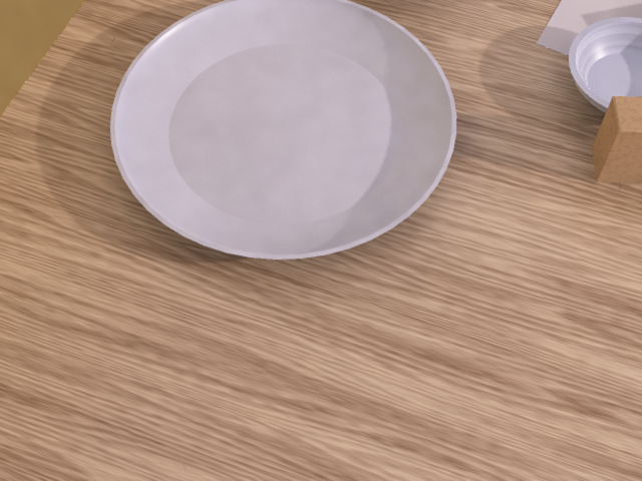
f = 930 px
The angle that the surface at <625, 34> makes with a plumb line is 34 degrees.
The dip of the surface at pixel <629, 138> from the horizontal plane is 90 degrees.
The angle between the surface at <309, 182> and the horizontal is 0 degrees.
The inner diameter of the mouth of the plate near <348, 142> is 8 in.
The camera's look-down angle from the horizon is 58 degrees.
